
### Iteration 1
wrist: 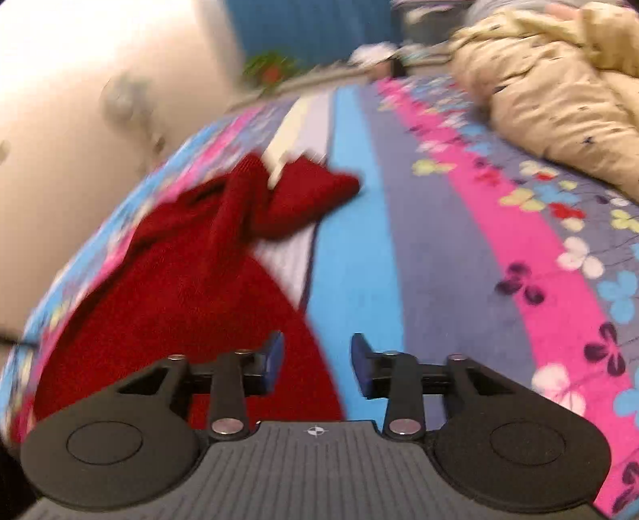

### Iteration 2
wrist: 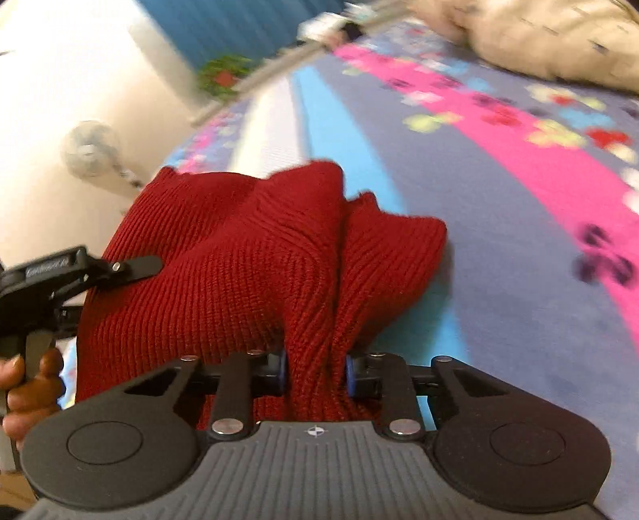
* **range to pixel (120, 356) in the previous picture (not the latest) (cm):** 33.6
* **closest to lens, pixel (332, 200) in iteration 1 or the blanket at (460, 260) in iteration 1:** blanket at (460, 260) in iteration 1
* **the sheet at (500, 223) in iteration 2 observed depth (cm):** 22.9
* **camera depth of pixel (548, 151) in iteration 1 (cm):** 43.9
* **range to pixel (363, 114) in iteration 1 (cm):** 93.8
